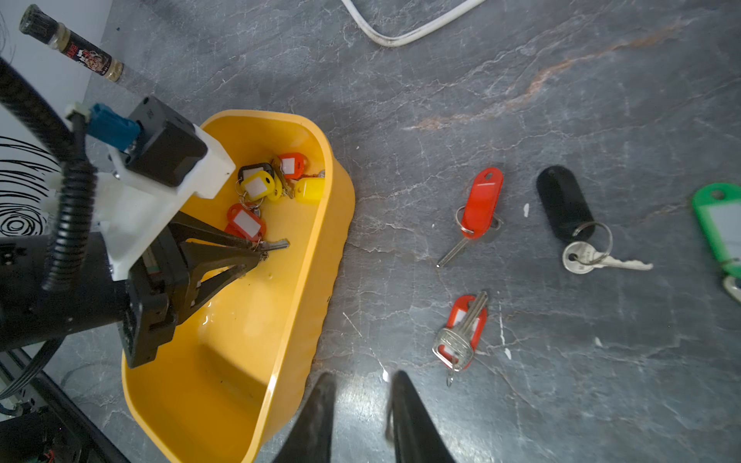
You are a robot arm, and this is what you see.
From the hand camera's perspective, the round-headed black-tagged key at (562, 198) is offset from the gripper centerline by 31 mm up.
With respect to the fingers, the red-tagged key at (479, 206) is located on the right.
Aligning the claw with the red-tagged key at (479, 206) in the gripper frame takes 78 mm right and 22 mm up.
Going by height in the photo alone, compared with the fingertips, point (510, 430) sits lower.
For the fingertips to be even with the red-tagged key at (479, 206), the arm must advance 103 mm.
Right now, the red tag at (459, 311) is 110 mm from the gripper tips.
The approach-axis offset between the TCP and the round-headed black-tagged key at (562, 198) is 95 mm.
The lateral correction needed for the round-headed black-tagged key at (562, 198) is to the right.
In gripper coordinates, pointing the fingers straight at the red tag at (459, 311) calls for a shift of 66 mm right and 41 mm down.
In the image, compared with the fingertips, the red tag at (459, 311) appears higher.
